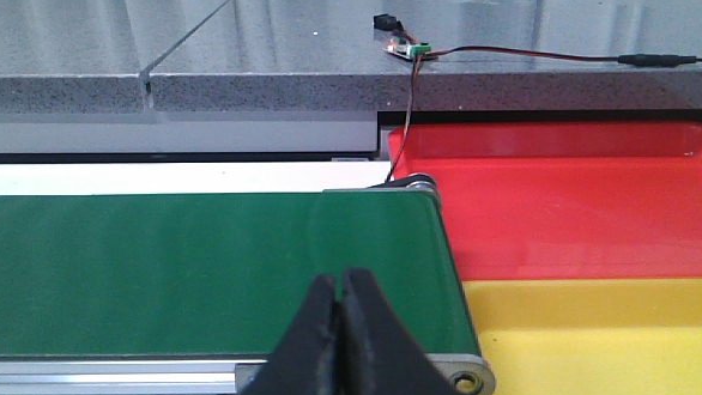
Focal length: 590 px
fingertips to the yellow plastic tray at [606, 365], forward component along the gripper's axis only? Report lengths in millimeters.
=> 184mm.
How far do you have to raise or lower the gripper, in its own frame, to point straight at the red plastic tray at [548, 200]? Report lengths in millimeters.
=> Shift 148mm down.
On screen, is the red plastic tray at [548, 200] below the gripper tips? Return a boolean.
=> False.
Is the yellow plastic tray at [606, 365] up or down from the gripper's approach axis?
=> Go down.
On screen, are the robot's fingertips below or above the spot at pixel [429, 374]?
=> The robot's fingertips appear above the spot at pixel [429, 374] in the shot.
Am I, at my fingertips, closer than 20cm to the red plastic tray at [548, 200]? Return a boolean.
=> False
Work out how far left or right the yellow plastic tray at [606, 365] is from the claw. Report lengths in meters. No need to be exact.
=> It comes to 0.15m to the right.
